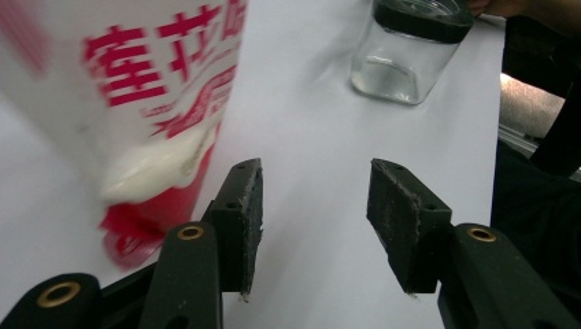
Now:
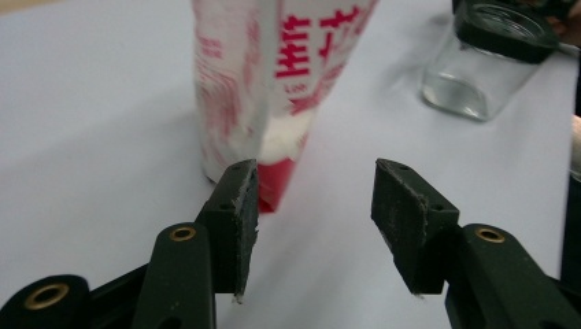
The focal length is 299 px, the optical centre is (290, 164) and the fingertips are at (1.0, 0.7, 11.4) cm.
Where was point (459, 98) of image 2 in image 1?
[389, 82]
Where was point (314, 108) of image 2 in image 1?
[201, 123]
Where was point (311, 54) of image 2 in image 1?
[161, 69]
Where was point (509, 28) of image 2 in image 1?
[429, 6]
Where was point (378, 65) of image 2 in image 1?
[305, 53]
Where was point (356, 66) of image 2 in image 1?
[281, 57]
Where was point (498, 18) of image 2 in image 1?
out of view
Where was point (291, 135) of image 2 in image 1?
[171, 160]
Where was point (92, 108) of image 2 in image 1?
out of view
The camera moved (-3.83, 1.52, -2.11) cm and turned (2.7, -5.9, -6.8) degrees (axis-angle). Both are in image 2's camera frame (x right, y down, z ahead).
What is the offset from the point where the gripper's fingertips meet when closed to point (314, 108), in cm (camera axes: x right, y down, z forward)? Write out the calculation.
In image 1: (201, 123)
Lens distortion: small
With the camera's turn undone = (201, 123) rotated by (-2.7, 5.9, 6.8) degrees = (238, 130)
Shift in x = 238 - 314 = -76 px
Pixels from centre = 238 - 290 = -52 px
Depth = (focal length × move right - pixels from centre × move ahead) / shift = (299 × (-3.83) - (-52) × (-2.11)) / (-76) = (-1145.17 - 109.72) / (-76) = -1254.89 / (-76) = 16.5 cm
Right of the camera = (x - centre x) × depth / focal length = (314 - 290) × 16.5 / 299 = 1.3 cm
Down from the camera = (y - centre y) × depth / focal length = (108 - 164) × 16.5 / 299 = -3.1 cm
From the fingertips = (right, down, depth) - fingertips = (1.3, -3.1, 16.5) - (1.0, 0.7, 11.4) = (0.3, -3.8, 5.1) cm
Between the fingers? no
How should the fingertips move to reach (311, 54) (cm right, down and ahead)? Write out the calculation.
In image 1: (161, 69)
Lens distortion: small
With the camera's turn undone = (161, 69) rotated by (-2.7, 5.9, 6.8) degrees = (208, 75)
Shift in x = 208 - 311 = -103 px
Pixels from centre = 208 - 290 = -82 px
Depth = (focal length × move right - pixels from centre × move ahead) / shift = (299 × (-3.83) - (-82) × (-2.11)) / (-103) = (-1145.17 - 173.02) / (-103) = -1318.19 / (-103) = 12.8 cm
Right of the camera = (x - centre x) × depth / focal length = (311 - 290) × 12.8 / 299 = 0.9 cm
Down from the camera = (y - centre y) × depth / focal length = (54 - 164) × 12.8 / 299 = -4.7 cm
From the fingertips = (right, down, depth) - fingertips = (0.9, -4.7, 12.8) - (1.0, 0.7, 11.4) = (-0.1, -5.4, 1.4) cm
Between the fingers? no
